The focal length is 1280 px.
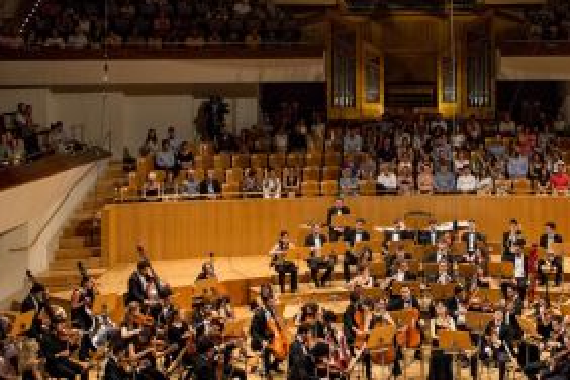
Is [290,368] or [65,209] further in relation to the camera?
[65,209]

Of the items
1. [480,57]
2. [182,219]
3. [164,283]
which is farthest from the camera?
[480,57]

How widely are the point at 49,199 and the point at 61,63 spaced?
387cm

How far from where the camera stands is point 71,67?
2006cm

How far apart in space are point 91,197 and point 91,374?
6271mm

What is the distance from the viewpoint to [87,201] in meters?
18.7

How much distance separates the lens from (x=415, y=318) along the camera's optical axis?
40.4 feet

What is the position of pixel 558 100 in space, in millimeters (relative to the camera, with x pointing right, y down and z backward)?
(4729, -1544, -21772)

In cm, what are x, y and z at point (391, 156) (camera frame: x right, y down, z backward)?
(150, -47, -1814)

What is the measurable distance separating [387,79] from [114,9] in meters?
4.74

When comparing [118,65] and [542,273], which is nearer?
[542,273]

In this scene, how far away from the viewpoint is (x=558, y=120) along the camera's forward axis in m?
20.3

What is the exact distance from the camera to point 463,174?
17.4 meters

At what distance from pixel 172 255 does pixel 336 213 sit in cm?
238

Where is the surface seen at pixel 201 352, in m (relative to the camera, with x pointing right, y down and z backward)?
(-0.67, 1.31, -10.62)

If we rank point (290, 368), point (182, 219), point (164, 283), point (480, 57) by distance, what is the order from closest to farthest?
point (290, 368), point (164, 283), point (182, 219), point (480, 57)

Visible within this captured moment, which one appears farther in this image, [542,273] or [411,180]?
[411,180]

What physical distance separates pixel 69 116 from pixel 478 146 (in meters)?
6.79

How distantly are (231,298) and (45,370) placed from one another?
4.18 metres

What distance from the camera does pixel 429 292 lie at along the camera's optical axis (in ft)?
44.2

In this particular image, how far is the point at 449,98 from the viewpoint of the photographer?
20.8 m

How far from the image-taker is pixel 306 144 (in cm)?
1906

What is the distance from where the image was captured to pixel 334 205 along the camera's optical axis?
16.9 meters
